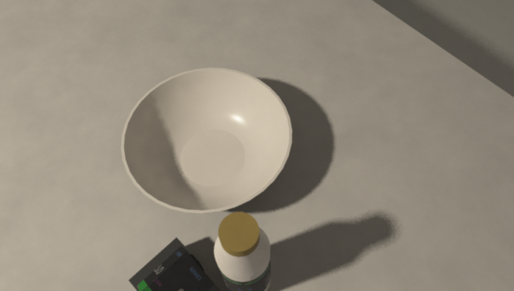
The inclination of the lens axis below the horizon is 59°.
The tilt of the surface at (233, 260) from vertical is 20°.
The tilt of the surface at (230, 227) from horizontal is 0°.
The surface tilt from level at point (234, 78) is 69°.
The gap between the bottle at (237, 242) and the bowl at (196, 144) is 3.1 centimetres.
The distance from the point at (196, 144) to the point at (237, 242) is 22.3 centimetres.
